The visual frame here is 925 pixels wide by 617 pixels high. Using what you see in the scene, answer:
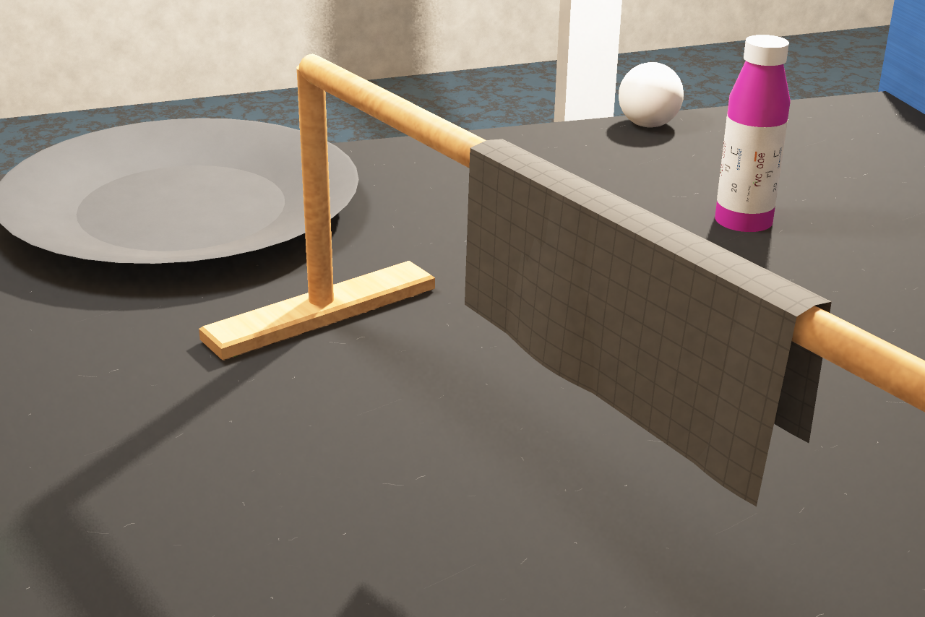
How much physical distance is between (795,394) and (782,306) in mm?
52

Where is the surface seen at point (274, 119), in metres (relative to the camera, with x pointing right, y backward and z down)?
(-0.511, -3.481, -0.513)

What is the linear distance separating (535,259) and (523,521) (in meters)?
0.140

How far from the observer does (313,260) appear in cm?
80.9

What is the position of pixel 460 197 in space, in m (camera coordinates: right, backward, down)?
(-0.001, -1.004, -0.087)

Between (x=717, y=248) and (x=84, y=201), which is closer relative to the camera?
(x=717, y=248)

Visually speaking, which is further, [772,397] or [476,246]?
[476,246]

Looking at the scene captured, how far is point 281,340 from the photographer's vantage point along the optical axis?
31.79 inches

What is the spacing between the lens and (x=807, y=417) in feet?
1.723

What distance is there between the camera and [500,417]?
737mm

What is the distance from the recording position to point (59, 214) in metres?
0.949

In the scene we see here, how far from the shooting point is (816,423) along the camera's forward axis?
0.735m

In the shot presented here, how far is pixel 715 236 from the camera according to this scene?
0.949 m

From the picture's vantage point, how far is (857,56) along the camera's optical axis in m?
4.021

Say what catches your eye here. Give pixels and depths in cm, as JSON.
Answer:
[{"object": "bottle", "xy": [754, 137], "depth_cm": 92.0}]

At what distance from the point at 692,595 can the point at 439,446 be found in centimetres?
17.1

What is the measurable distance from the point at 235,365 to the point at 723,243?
374 mm

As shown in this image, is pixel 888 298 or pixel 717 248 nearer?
pixel 717 248
